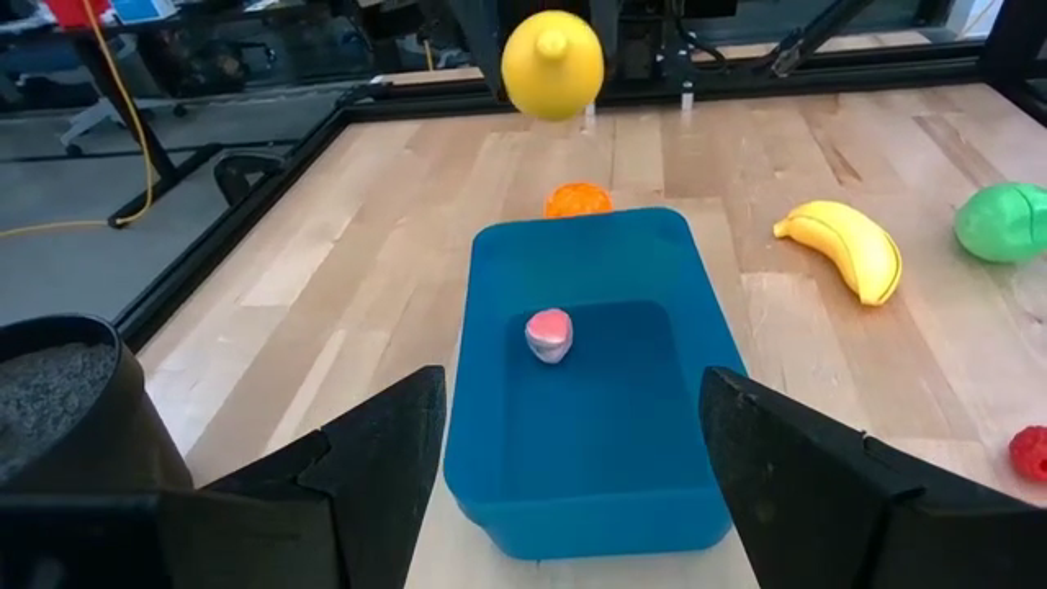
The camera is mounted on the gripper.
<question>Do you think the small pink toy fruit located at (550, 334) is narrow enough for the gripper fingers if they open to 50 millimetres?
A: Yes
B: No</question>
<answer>A</answer>
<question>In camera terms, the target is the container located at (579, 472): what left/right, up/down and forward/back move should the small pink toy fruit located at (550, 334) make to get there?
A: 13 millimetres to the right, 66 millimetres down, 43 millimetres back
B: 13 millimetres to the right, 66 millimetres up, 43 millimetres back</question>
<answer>A</answer>
